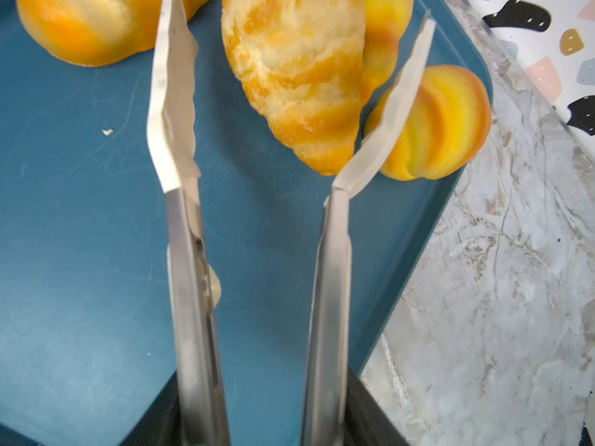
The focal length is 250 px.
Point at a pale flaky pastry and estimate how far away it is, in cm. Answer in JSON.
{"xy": [298, 77], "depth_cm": 10.9}
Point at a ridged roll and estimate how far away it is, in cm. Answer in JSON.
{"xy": [437, 123], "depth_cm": 14.7}
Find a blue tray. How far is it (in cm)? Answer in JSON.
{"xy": [28, 231], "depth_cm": 11.9}
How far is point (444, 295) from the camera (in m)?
0.208
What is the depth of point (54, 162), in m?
0.123
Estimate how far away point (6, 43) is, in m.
0.119
